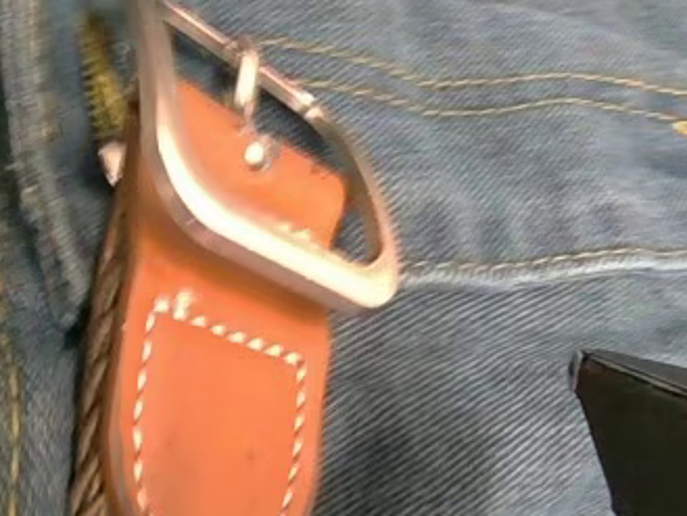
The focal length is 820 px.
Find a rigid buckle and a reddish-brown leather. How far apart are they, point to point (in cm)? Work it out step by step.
Rigid buckle: at (259, 243), depth ≈ 9.0 cm
Reddish-brown leather: at (211, 435), depth ≈ 9.1 cm
Gap across the image ≈ 2.2 cm
Depth gap = 9.1 - 9.0 = 0.1 cm
Distance = sqrt(gap across the image^2 + depth gap^2) = sqrt(2.2^2 + 0.1^2) = 2.2 cm
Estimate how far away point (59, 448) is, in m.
0.088
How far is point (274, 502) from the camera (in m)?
0.093
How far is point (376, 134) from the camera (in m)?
0.133
